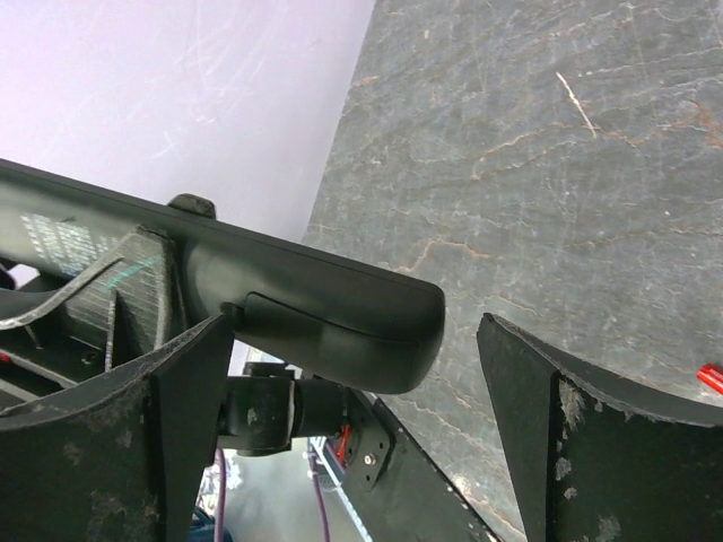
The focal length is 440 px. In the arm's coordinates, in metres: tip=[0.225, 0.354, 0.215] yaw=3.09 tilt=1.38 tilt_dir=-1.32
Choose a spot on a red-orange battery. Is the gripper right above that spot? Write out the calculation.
Red-orange battery: pixel (708, 373)
Where the gripper would land: (352, 325)
Gap right in the image ≈ 0.035 m
Gap up in the image ≈ -0.009 m
Image right, in the arm's axes = (cos(yaw), sin(yaw)) = (cos(3.09), sin(3.09)) = (-0.999, 0.052)
Image up, in the arm's axes = (-sin(yaw), cos(yaw)) = (-0.052, -0.999)
Move = gap right × image right + gap up × image up = 0.035 × (-0.999, 0.052) + (-0.009) × (-0.052, -0.999) = (-0.034, 0.011) m
Target = tip + move = (0.225, 0.354) + (-0.034, 0.011) = (0.191, 0.365) m
Length of the move = √((-0.034)² + 0.011²) = 0.036 m
Lined up (within 0.02 m)? 0.036 ≥ 0.02, so no
